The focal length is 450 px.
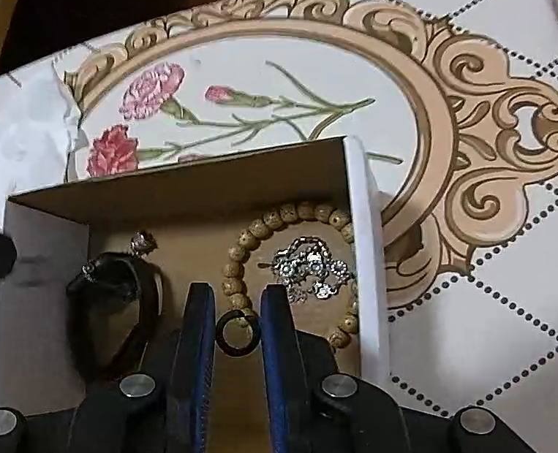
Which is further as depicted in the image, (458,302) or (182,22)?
(182,22)

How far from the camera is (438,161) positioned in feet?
0.694

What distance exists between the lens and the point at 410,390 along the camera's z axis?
19.5 cm

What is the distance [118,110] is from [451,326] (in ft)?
0.792

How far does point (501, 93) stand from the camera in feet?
0.674

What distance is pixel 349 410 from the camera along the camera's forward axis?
0.241 ft

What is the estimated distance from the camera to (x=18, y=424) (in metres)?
0.062

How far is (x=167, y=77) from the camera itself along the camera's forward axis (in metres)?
0.274

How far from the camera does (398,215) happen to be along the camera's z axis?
21.3cm

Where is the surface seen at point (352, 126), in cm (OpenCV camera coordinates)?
(3.9, -5.2, 22.9)

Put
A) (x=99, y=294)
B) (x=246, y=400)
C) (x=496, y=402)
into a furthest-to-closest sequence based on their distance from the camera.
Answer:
(x=99, y=294)
(x=246, y=400)
(x=496, y=402)

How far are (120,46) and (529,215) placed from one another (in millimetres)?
285

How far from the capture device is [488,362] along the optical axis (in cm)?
18.6

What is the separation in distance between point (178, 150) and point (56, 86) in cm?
11.3

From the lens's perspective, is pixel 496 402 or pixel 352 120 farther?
pixel 352 120

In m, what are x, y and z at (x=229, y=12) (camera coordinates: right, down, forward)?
(-0.031, -0.139, 0.268)

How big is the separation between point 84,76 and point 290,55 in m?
0.161

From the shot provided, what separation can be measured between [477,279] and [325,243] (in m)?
0.076

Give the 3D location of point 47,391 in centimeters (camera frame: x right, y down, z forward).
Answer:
(-12.4, 9.5, 21.4)

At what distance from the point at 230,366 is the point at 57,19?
113.9 cm

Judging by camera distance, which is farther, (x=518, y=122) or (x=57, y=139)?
(x=57, y=139)

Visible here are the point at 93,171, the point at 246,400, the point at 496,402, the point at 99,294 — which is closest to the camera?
the point at 496,402

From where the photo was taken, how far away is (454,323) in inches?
7.68
